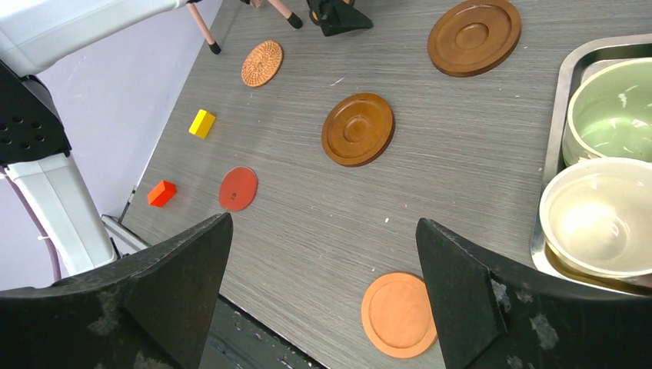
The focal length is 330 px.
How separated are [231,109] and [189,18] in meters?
0.338

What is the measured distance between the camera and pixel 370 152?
0.440m

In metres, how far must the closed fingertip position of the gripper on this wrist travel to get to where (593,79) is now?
0.261

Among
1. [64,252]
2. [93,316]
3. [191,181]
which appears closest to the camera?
[93,316]

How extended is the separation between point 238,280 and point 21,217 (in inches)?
19.58

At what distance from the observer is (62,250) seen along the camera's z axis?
1.348 feet

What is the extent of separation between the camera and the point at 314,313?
16.71 inches

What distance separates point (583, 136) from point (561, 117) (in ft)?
0.095

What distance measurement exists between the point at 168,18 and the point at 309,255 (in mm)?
670

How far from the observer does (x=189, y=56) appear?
2.602 feet

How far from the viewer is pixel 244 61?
0.668 m

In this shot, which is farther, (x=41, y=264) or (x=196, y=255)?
(x=41, y=264)

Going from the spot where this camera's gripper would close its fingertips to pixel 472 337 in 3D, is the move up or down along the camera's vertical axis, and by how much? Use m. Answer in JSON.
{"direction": "down", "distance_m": 0.026}

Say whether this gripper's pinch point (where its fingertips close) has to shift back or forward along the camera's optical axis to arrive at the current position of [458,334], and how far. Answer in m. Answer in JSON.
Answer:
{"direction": "back", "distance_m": 0.048}

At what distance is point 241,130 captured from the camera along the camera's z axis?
60.7 centimetres

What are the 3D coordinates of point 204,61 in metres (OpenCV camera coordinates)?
(-0.278, -0.279, 0.745)

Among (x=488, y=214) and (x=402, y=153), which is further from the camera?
(x=402, y=153)

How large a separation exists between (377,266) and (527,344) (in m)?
0.340

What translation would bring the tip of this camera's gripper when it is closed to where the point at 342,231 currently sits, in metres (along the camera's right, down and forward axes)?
(0.022, 0.044, 0.289)

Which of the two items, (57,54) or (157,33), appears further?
(157,33)

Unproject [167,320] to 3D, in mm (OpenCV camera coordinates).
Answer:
(-45, 38, 92)

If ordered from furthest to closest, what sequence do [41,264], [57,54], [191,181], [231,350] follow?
1. [41,264]
2. [191,181]
3. [231,350]
4. [57,54]

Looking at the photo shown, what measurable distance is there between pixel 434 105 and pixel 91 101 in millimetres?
690

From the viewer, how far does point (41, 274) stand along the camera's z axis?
27.57 inches

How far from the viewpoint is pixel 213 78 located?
2.318 ft

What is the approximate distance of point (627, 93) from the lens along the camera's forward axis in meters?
0.271

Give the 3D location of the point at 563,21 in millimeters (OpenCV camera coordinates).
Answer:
(268, -186, 374)
